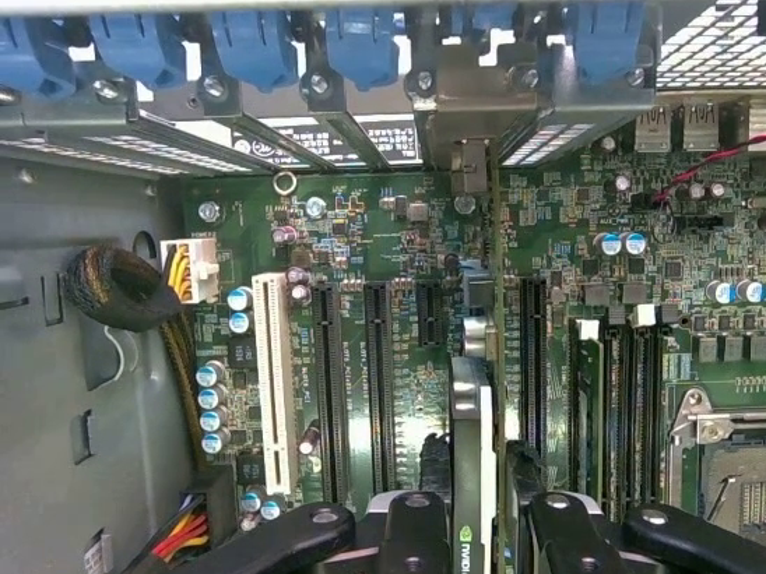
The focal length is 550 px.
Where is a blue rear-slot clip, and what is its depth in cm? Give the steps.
Pixel: (364, 50)
Edge pixels: (328, 51), (397, 46)
Apparent span = √((397 − 328)² + (51 − 46)²) = 69 px
True span ≈ 1.2 cm
Depth = focal length × true span ÷ apparent span = 550 × 1.2 ÷ 69 = 9.6 cm
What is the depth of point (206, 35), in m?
0.100
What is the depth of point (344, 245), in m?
0.217
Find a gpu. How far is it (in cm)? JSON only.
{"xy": [473, 419], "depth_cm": 15.0}
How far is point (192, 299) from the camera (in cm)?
19.5
